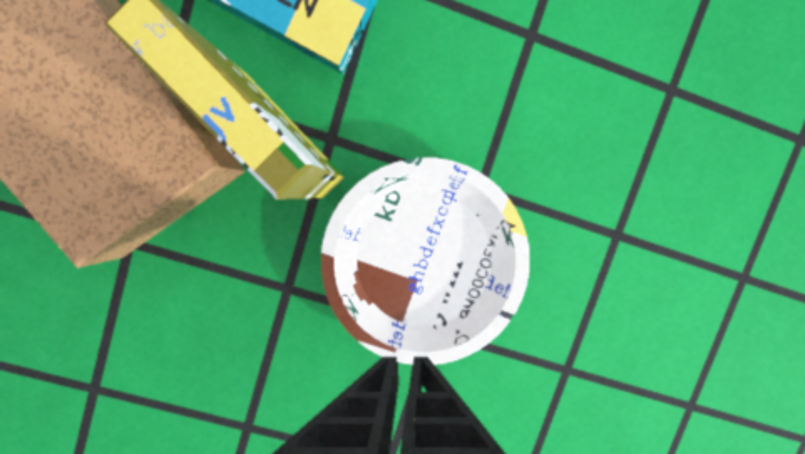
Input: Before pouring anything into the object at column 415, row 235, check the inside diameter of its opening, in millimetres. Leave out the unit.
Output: 53
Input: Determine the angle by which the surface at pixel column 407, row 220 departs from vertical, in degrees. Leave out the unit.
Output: 90
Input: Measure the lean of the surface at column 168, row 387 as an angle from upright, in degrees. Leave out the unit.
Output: 90
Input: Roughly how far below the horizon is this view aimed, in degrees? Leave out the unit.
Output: 86
